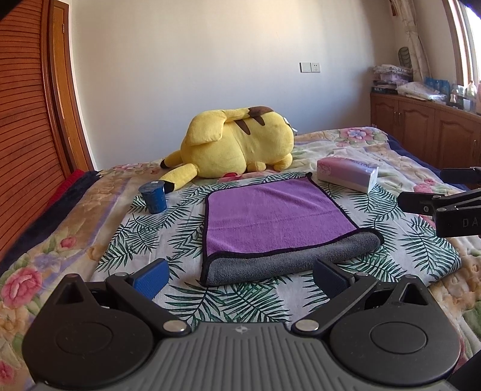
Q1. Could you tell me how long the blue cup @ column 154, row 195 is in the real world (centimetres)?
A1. Approx. 7.8cm

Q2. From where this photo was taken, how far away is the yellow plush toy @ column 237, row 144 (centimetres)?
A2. Approx. 67.0cm

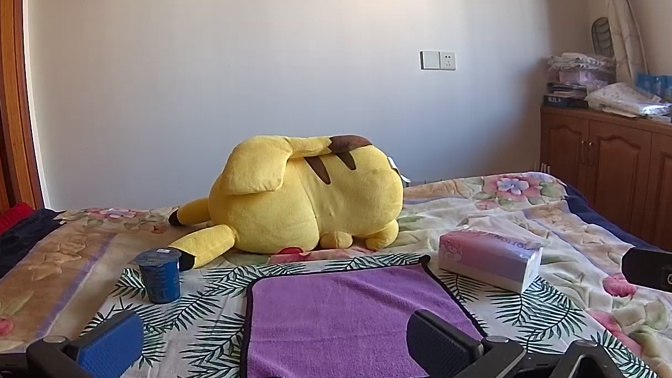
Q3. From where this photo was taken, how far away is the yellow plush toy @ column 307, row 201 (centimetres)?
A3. Approx. 74.3cm

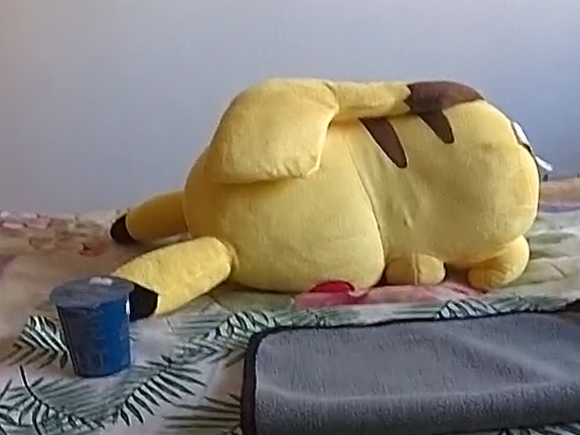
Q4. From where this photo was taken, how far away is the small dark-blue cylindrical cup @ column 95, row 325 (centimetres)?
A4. Approx. 53.5cm

